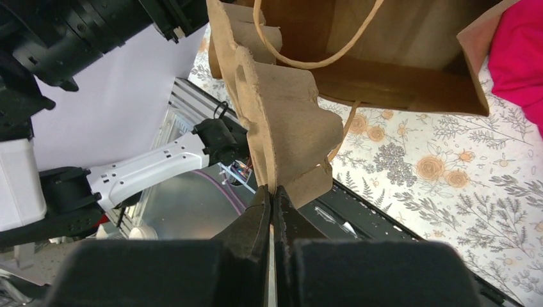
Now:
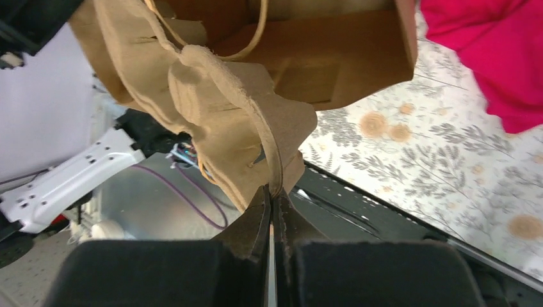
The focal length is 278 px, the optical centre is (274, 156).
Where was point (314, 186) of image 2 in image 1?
[361, 221]
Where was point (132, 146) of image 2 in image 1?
[203, 150]
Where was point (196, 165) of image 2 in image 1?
[246, 185]
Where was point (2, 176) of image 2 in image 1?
[78, 164]
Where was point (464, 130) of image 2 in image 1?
[527, 184]
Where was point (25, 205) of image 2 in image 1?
[106, 181]
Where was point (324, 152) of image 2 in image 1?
[377, 188]
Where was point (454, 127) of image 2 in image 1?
[517, 180]
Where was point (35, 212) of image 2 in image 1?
[112, 189]
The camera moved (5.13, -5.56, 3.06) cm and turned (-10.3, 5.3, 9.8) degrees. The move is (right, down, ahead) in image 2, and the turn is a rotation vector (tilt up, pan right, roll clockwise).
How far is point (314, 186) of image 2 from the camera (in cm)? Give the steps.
Match in image 1: (361, 221)
Lens distortion: small
With the camera's turn undone = (361, 221) rotated by (10.3, -5.3, -9.8) degrees = (337, 156)
Parallax in y = 156 - 186 = -30 px
Pixels from centre = 156 - 156 = 0 px
Depth = (focal length · move down - pixels from centre · move ahead) / parallax = (278 · (-5.56) - 0 · 3.06) / (-30) = (-1545.68 - 0) / (-30) = -1545.68 / (-30) = 51.5 cm
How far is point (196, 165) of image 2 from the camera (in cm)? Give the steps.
Match in image 1: (246, 185)
Lens distortion: small
With the camera's turn undone = (246, 185) rotated by (10.3, -5.3, -9.8) degrees = (221, 142)
Parallax in x = 221 - 196 = 25 px
Pixels from centre = 221 - 274 = -53 px
Depth = (focal length · move right - pixels from centre · move ahead) / parallax = (278 · 5.13 - (-53) · 3.06) / 25 = (1426.14 - (-162.18)) / 25 = 1588.32 / 25 = 63.5 cm
